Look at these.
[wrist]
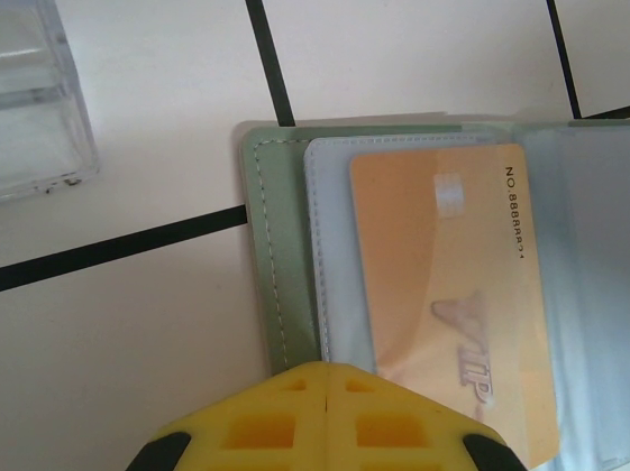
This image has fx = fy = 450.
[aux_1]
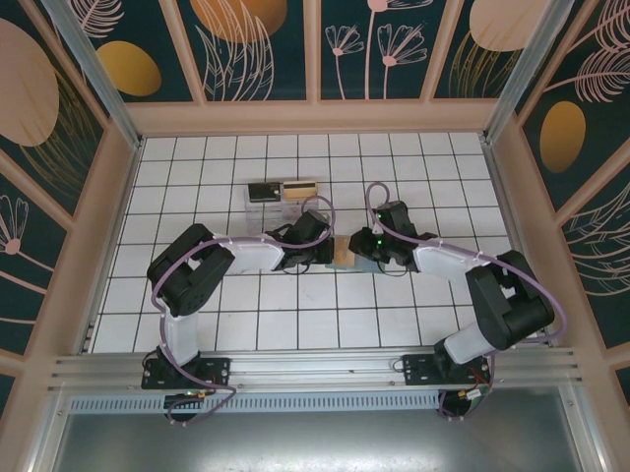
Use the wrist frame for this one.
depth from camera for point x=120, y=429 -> roughly 8.3 cm
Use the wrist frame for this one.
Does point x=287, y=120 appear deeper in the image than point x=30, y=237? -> yep
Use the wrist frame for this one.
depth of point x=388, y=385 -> roughly 8.1 cm
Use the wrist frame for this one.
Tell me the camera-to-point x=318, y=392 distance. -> roughly 7.9 cm
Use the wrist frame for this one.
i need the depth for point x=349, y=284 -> roughly 9.7 cm
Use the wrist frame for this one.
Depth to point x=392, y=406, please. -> roughly 7.3 cm
